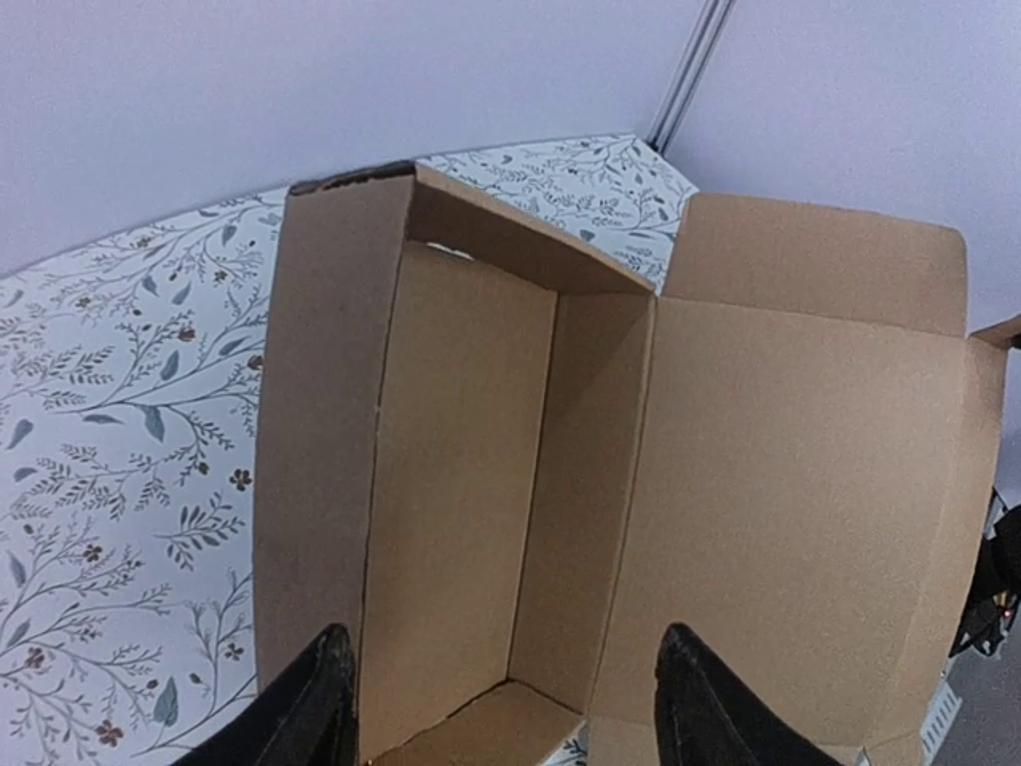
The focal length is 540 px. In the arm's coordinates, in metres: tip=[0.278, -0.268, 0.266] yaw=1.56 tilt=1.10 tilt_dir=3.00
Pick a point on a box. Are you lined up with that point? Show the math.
Box: pixel (753, 450)
Spot straight below the gripper: (417, 699)
Gap right in the picture ≈ 0.150 m
Gap up in the picture ≈ 0.110 m
Picture right, in the arm's axes = (cos(yaw), sin(yaw)) = (cos(1.56), sin(1.56)) = (0.011, 1.000)
Picture up, in the arm's axes = (-sin(yaw), cos(yaw)) = (-1.000, 0.011)
Move = gap right × picture right + gap up × picture up = 0.150 × (0.011, 1.000) + 0.110 × (-1.000, 0.011) = (-0.108, 0.151) m
New position = tip + move = (0.278, -0.268) + (-0.108, 0.151) = (0.170, -0.117) m
Distance to move = √((-0.108)² + 0.151²) = 0.186 m
Lined up (within 0.02 m)? 0.186 ≥ 0.02, so no
